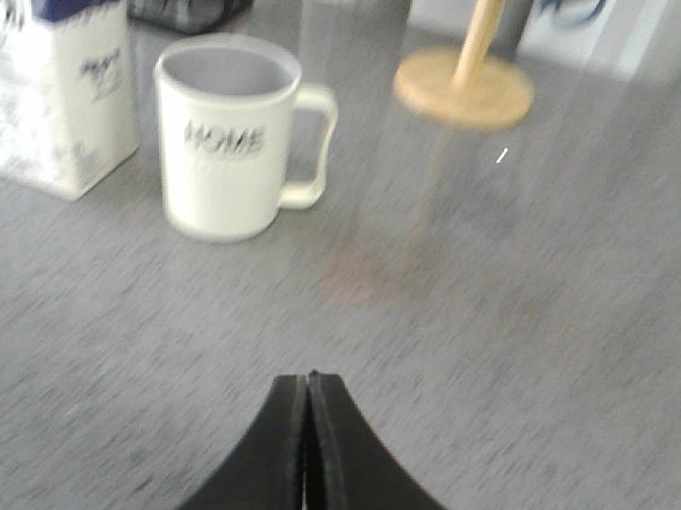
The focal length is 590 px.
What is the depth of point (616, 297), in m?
0.39
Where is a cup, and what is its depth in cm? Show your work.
Position in the image: (230, 89)
Opposite edges: (160, 142), (333, 129)
Size in pixels = √((333 − 160)² + (142 − 129)²) = 173 px
True size ≈ 10.7 cm
Distance from the camera = focal length × true size ÷ size in pixels = 590 × 10.7 ÷ 173 = 36.5 cm
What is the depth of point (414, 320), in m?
0.35
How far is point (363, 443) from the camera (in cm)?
8.6
